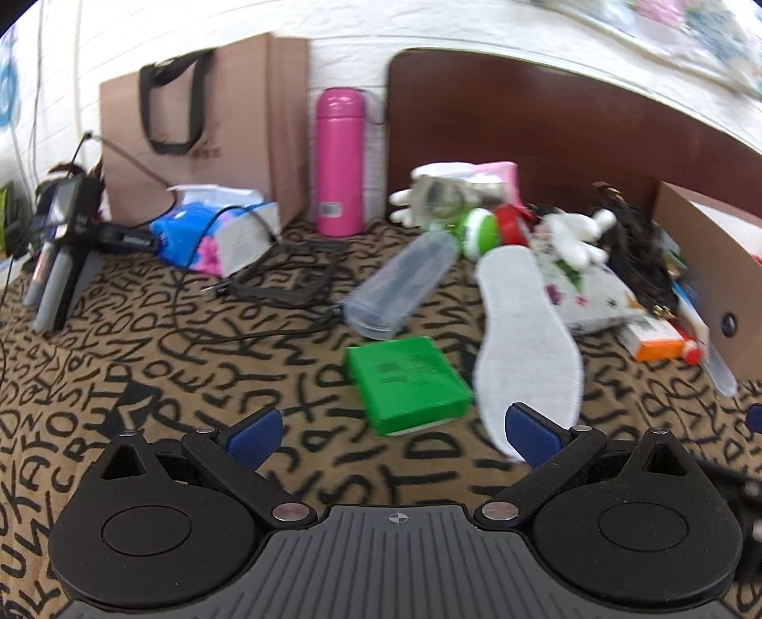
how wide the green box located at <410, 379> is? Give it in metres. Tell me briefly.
0.063 m, roughly.
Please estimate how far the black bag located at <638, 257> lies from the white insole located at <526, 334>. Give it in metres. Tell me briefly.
It comes to 0.170 m.
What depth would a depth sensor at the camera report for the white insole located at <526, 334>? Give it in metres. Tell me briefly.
Somewhere near 0.257 m.
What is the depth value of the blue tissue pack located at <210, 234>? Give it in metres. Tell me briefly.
It's 0.313 m away.
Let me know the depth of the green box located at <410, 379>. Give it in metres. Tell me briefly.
0.215 m, roughly.
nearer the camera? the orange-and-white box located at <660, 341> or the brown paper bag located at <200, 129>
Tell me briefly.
That would be the orange-and-white box.
